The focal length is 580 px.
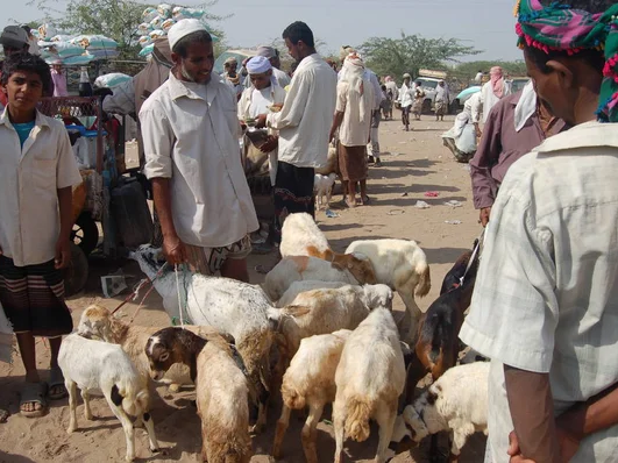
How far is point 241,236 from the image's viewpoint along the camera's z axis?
4.26 meters

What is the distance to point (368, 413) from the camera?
3202 millimetres

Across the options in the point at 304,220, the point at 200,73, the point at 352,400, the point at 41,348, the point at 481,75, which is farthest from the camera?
the point at 481,75

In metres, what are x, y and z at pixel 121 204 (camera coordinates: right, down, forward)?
(-2.05, -0.30, 6.35)

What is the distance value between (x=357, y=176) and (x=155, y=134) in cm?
652

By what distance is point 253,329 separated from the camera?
3.86m

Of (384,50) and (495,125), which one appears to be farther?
(384,50)

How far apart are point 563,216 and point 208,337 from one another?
2820mm

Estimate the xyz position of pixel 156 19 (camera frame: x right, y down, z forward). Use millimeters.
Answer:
(-3010, -4193, 11492)

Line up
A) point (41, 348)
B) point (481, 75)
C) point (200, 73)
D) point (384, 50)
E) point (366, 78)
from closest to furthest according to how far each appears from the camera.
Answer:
point (200, 73)
point (41, 348)
point (366, 78)
point (481, 75)
point (384, 50)

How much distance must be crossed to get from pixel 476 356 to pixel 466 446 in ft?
2.38

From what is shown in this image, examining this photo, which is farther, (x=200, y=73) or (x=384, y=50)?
(x=384, y=50)

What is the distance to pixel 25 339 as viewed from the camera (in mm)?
4204

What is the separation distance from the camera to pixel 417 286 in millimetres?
5324

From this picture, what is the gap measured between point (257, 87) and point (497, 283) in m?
7.66

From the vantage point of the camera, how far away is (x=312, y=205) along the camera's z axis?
7.04 m

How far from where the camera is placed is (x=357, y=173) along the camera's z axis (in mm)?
10080

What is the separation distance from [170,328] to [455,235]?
18.7 ft

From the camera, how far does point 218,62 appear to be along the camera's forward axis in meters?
23.7

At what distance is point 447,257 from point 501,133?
3371 millimetres

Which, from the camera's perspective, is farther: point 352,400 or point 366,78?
point 366,78

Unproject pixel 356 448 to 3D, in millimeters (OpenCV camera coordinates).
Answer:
(300, 1368, 3692)

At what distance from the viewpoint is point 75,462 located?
3.60 metres
